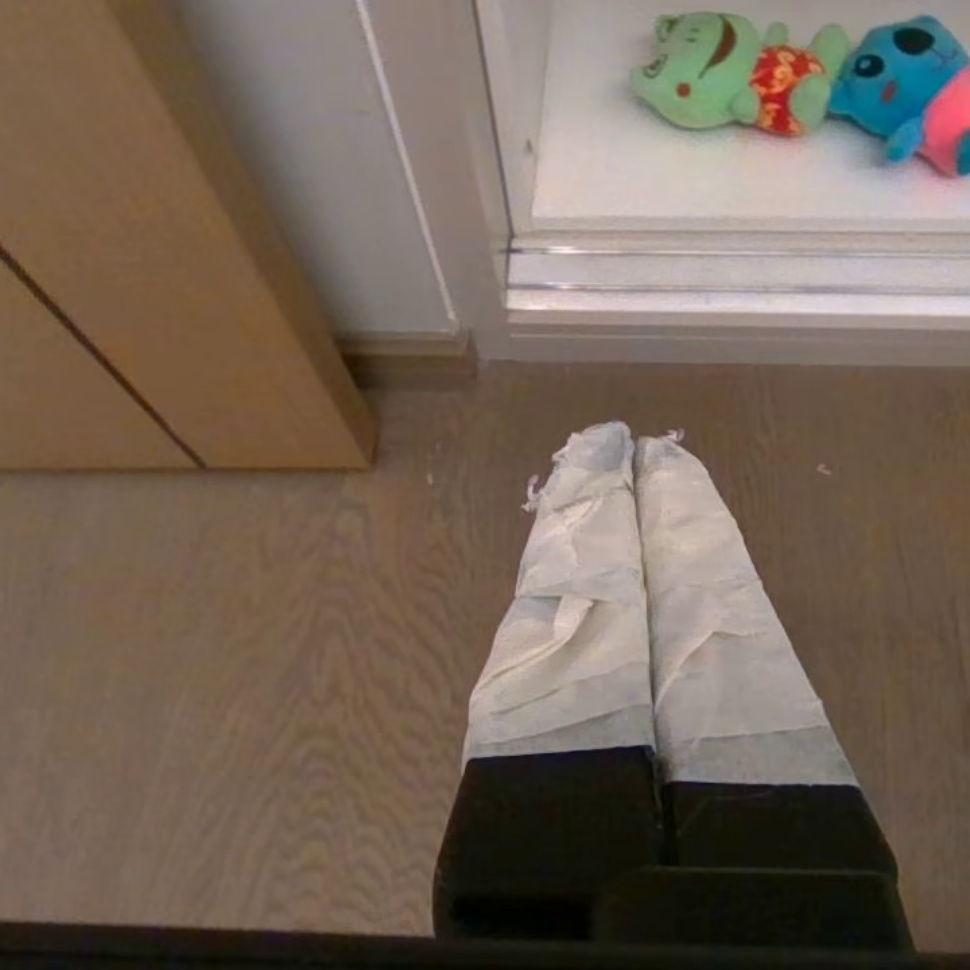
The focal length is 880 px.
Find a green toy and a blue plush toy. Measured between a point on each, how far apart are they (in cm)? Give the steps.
Green toy: at (730, 76), depth ≈ 79.9 cm
Blue plush toy: at (927, 99), depth ≈ 77.2 cm
Offset in the image plane ≈ 17.2 cm
Depth offset = 79.9 - 77.2 = 2.7 cm
Total distance = √(offset in the image plane² + depth offset²) = √(17.2² + 2.7²) = 17.4 cm
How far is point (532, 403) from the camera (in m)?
0.840
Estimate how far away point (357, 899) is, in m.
0.663
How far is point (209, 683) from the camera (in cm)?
74.2
